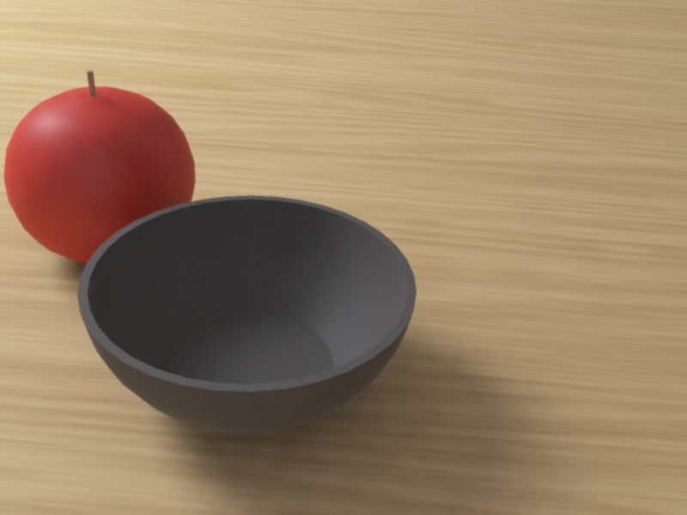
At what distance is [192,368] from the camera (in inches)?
10.86

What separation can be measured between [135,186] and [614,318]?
19.8cm

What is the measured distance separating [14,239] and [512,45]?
41.2 cm

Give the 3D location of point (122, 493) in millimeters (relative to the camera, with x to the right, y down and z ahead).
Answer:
(-66, 70, 234)

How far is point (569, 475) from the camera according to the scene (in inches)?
9.85

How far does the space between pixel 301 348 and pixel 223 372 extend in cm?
3.1

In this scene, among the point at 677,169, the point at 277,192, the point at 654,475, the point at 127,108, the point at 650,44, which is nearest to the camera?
the point at 654,475

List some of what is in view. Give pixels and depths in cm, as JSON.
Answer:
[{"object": "bowl", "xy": [246, 310], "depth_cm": 30.3}]

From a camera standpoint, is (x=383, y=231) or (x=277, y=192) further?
(x=277, y=192)

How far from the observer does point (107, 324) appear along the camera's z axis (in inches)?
10.21

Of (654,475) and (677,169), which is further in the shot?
(677,169)

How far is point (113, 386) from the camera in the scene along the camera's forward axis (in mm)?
272

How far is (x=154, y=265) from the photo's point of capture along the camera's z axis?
0.289m

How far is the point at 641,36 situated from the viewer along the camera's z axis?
0.649m

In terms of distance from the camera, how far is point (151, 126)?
0.304m

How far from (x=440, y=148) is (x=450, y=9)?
283 mm

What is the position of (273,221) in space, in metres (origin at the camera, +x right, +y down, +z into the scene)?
(-0.027, -0.014, 0.305)

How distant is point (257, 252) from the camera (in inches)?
12.09
